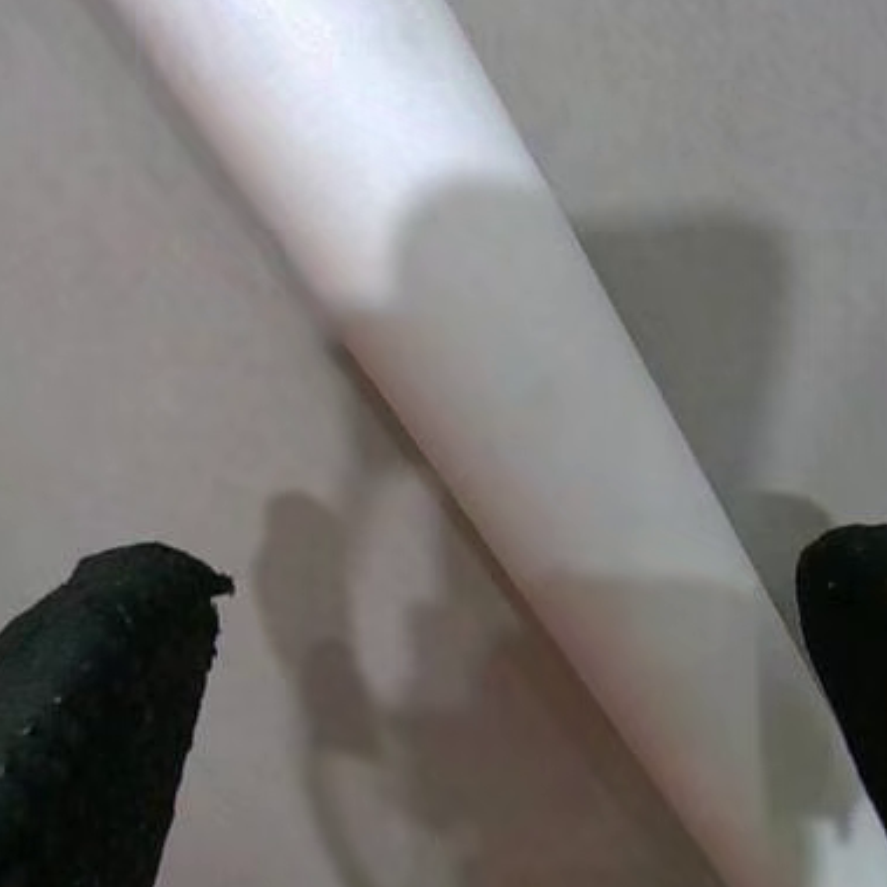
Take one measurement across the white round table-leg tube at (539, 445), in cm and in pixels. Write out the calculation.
True size ≈ 3.0 cm
Endpoints: (458, 502), (647, 372)
Size in pixels = √((647 − 458)² + (502 − 372)²) = 229 px
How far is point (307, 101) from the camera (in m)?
0.104
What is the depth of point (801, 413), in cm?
13.1
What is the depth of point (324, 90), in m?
0.104
